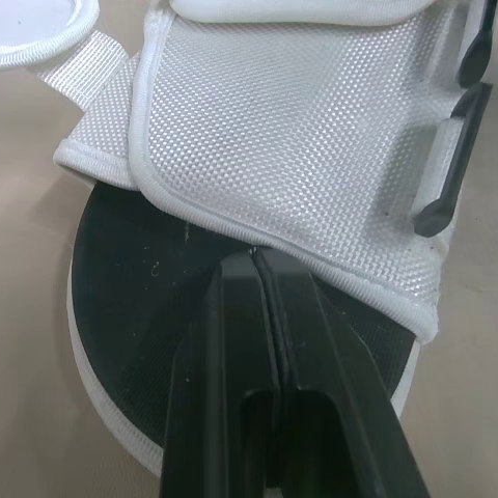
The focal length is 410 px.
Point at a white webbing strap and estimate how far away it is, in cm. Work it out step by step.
Position in the image: (82, 72)
Edges: (56, 90), (104, 34)
Span in pixels = sqrt((104 - 56)^2 + (90 - 34)^2) = 74 px
Actual span ≈ 2.4 cm
Depth = focal length * actual span / span in pixels = 410 * 2.4 / 74 = 13.3 cm
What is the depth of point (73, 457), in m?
0.09
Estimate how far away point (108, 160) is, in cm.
10.8
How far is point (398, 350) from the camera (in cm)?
9.1
